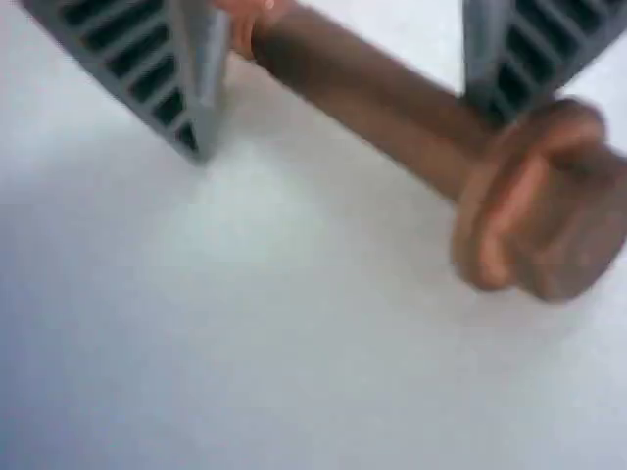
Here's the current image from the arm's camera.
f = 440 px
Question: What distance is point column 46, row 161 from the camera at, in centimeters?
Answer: 12.1cm.

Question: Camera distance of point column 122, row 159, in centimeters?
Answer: 11.8cm.

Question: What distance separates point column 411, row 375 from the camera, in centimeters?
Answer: 14.0cm.

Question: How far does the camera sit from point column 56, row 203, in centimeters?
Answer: 12.6cm.

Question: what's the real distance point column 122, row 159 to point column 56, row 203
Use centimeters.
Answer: 2.6cm.

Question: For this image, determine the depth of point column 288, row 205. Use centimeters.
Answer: 12.0cm.

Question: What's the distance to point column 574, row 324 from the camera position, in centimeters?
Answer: 12.7cm.

